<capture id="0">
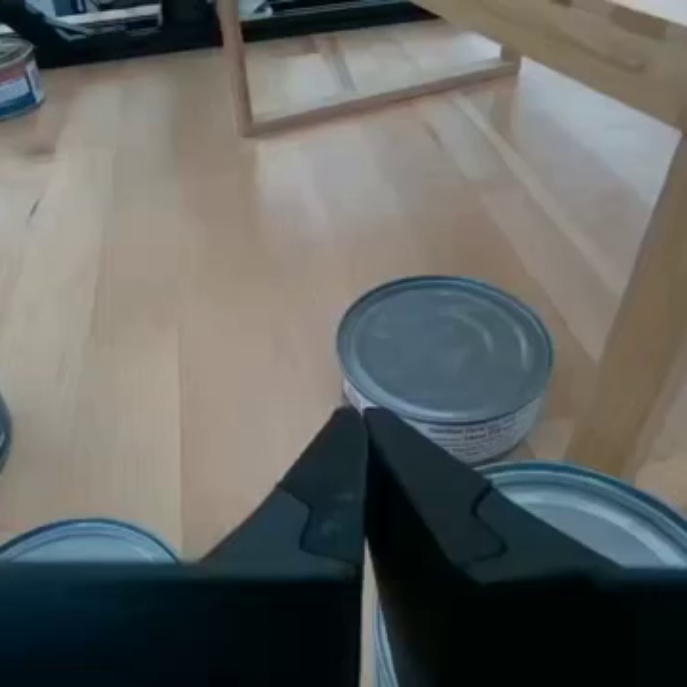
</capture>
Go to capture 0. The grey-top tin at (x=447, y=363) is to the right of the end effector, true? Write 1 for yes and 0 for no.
1
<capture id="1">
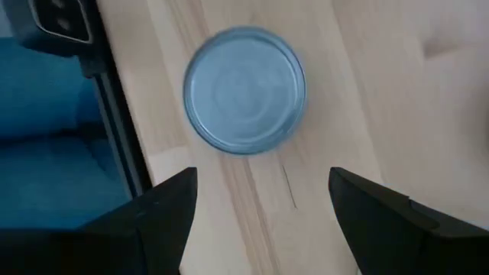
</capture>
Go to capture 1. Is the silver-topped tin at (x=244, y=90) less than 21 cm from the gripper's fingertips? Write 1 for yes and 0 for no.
1
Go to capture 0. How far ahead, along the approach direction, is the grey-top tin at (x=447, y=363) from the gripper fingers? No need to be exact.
Only counting the approach direction, the grey-top tin at (x=447, y=363) is forward of the fingertip plane by 14 cm.
